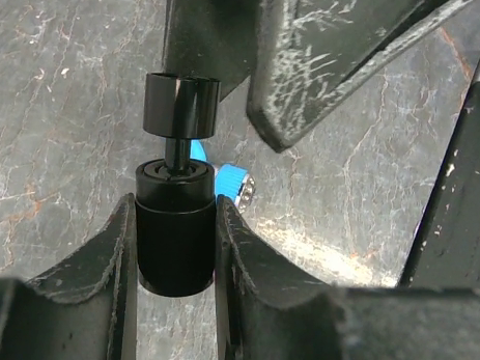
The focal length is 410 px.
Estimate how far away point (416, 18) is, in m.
0.09
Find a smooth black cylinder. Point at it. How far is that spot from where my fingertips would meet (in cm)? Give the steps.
Where the fingertips would meet: pixel (181, 206), depth ≈ 14.9 cm
Smooth black cylinder: pixel (174, 205), depth ≈ 12.4 cm
Forward = object depth − fingertip depth = 12.4 − 14.9 = -2.5 cm
Right of the fingertips ≈ -0.2 cm
Down from the fingertips ≈ -0.3 cm
Total distance = √(forward² + right² + down²) = √((-2.5)² + (-0.2)² + (-0.3)²) = 2.5 cm
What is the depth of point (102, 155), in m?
0.37
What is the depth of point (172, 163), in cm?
12.7
